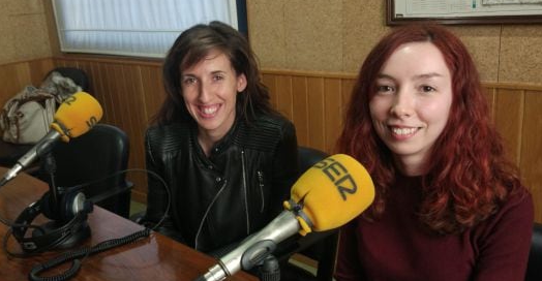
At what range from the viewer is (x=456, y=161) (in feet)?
3.56

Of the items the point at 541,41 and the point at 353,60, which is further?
the point at 353,60

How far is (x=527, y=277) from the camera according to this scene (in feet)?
3.52

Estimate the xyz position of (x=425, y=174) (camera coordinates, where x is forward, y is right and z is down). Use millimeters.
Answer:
(1143, 359, 78)

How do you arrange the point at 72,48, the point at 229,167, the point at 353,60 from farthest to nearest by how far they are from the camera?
the point at 72,48
the point at 353,60
the point at 229,167

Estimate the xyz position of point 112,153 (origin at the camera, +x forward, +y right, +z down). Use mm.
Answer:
(1986, -651, 53)

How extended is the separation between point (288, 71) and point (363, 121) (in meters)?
1.45

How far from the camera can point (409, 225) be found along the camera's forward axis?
1.15m

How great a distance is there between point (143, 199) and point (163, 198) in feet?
7.14

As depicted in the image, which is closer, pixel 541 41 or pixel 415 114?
pixel 415 114

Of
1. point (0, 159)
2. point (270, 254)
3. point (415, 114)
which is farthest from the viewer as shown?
point (0, 159)

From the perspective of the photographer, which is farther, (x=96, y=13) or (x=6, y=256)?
(x=96, y=13)

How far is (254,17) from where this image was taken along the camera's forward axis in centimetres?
268

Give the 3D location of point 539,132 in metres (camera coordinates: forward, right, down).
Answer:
(1.90, 1.03, -0.03)

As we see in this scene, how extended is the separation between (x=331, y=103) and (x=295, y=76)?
0.26 meters

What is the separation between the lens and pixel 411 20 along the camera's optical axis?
6.90ft

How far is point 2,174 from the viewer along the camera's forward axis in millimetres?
1996

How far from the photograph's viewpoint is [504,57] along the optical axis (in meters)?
1.92

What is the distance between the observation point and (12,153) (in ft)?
10.7

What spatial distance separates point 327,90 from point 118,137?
1.07 meters

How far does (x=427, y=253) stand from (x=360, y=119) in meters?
0.35

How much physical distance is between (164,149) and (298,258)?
1324 mm

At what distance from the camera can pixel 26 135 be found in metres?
3.39
